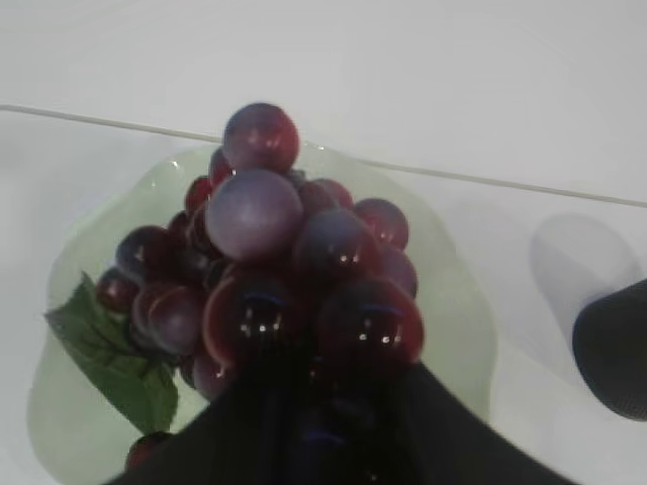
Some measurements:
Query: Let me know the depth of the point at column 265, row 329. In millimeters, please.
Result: ~92 millimeters
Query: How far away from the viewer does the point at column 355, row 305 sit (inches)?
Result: ~3.5 inches
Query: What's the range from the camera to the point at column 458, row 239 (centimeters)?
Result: ~34.1 centimeters
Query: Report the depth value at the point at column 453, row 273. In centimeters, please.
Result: ~32.4 centimeters
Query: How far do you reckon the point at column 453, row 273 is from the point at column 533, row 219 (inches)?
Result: ~3.3 inches
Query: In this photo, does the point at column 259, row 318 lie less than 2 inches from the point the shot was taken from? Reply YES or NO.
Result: NO
